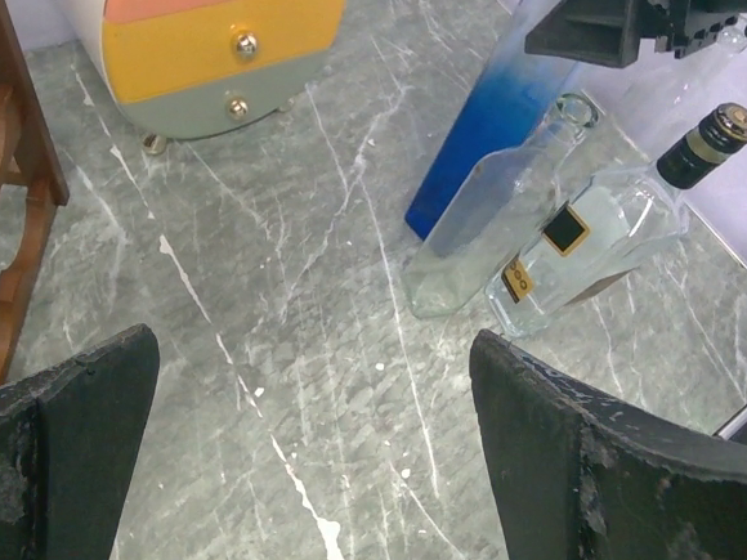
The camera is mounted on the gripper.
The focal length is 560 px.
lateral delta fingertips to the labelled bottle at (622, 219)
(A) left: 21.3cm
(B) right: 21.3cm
(B) right: 21.3cm
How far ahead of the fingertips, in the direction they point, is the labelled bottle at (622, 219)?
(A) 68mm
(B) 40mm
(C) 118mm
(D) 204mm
(D) 204mm
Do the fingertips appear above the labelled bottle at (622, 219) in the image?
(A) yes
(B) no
(B) no
